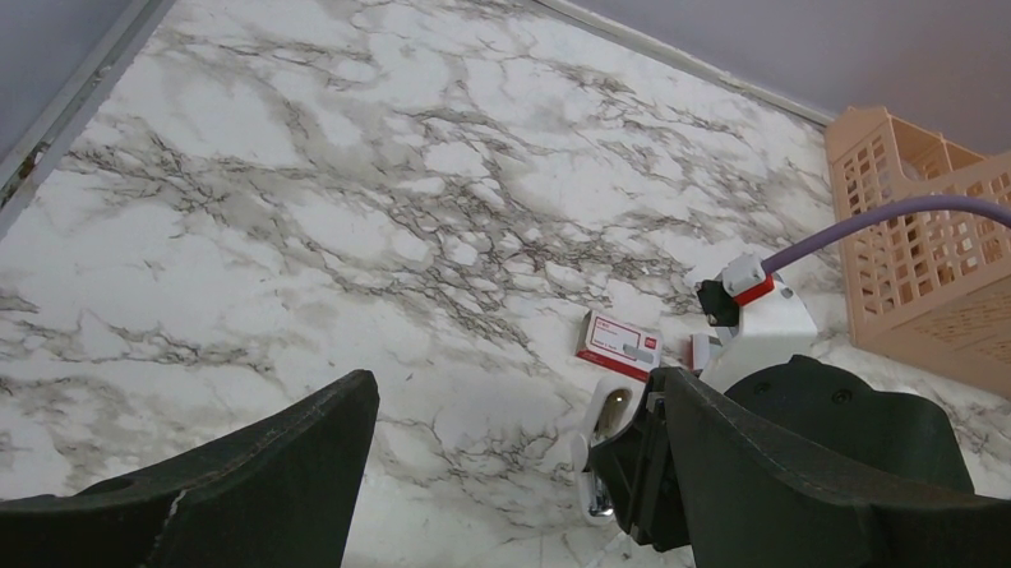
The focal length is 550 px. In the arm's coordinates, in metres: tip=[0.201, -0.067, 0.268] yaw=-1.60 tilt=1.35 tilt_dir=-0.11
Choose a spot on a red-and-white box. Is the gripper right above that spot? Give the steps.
Red-and-white box: at (622, 347)
Going straight down, the gripper lands at: (409, 508)
Offset right in the picture ≈ 0.158 m
Offset up in the picture ≈ 0.130 m
Picture right, in the arm's axes = (cos(yaw), sin(yaw)) = (cos(-1.60), sin(-1.60)) = (-0.029, -1.000)
Picture up, in the arm's axes = (-sin(yaw), cos(yaw)) = (1.000, -0.029)
Move = offset right × picture right + offset up × picture up = 0.158 × (-0.029, -1.000) + 0.130 × (1.000, -0.029) = (0.125, -0.162) m
New position = tip + move = (0.201, -0.067) + (0.125, -0.162) = (0.326, -0.229) m
Distance to move = √(0.125² + (-0.162)²) = 0.205 m
Lined up (within 0.02 m)? 0.205 ≥ 0.02, so no
